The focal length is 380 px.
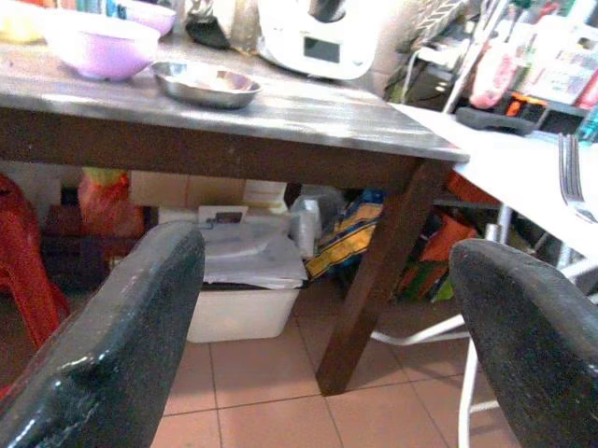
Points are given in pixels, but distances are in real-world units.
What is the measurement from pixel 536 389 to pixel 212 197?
3.332 feet

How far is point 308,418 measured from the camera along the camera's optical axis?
945 mm

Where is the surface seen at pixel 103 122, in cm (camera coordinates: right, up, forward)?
(-23.6, 12.2, 44.9)

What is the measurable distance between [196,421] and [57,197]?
68.3 cm

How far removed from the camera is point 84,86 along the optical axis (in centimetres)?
46.8

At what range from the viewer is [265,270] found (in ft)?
3.336

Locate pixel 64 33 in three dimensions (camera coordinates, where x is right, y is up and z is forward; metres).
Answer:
(-0.280, 0.228, 0.446)

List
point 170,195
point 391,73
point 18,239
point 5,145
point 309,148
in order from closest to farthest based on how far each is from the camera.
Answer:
point 5,145
point 309,148
point 18,239
point 170,195
point 391,73

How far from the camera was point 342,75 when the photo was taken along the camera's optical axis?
0.892 meters

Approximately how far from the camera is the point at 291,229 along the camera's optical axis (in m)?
1.161

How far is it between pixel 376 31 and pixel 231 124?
0.617m

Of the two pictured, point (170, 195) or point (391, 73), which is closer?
point (170, 195)

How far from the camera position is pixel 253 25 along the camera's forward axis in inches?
37.34

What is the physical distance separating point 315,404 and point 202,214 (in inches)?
23.20

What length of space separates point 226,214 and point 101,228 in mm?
334

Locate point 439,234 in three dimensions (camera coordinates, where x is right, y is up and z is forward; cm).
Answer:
(44.2, -3.1, 121.3)

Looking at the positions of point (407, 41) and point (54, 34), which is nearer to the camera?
point (54, 34)

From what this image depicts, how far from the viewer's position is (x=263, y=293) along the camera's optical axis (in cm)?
102.9

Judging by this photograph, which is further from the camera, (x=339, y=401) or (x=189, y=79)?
(x=339, y=401)

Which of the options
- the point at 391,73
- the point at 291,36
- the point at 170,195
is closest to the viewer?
the point at 291,36

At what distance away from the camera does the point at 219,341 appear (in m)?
1.086

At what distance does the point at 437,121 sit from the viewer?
0.819 meters

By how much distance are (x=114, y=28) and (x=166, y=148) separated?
0.721ft
